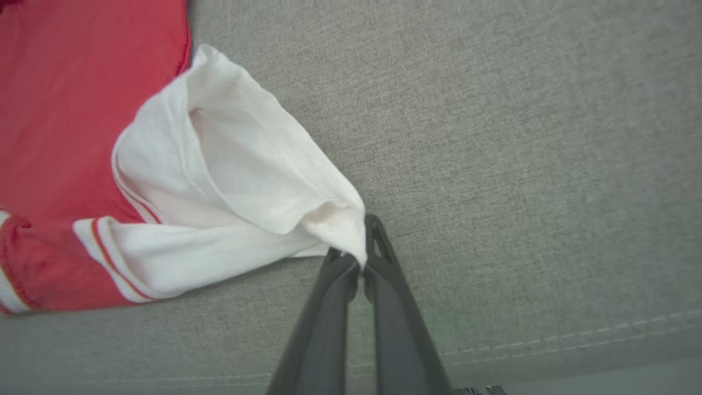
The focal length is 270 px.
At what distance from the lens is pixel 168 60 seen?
0.577 ft

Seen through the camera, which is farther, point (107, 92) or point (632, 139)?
point (107, 92)

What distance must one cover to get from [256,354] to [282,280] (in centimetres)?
4.6

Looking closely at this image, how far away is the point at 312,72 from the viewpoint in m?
0.145

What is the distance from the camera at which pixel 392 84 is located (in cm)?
13.5

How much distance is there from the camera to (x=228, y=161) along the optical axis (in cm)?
13.8

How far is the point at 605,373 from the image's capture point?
0.103 meters

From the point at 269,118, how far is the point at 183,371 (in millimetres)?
165

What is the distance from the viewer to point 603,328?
0.103m

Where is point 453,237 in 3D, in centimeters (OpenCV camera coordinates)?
(4.7, 1.9, 12.1)

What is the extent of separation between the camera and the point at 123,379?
0.572ft

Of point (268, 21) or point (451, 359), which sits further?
point (268, 21)

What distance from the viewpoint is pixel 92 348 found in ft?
0.583

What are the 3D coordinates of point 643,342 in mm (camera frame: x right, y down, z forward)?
(115, 58, 99)

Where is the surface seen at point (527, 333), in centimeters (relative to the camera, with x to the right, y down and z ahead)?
(7.4, 5.8, 11.0)

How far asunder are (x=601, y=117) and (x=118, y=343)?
30.2 cm

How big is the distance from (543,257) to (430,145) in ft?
0.223

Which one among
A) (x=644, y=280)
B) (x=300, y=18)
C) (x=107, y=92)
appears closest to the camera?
(x=644, y=280)

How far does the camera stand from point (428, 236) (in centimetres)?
12.4

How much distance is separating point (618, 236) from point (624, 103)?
5.6 cm

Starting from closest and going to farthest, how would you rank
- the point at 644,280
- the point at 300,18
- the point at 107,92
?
the point at 644,280 < the point at 300,18 < the point at 107,92
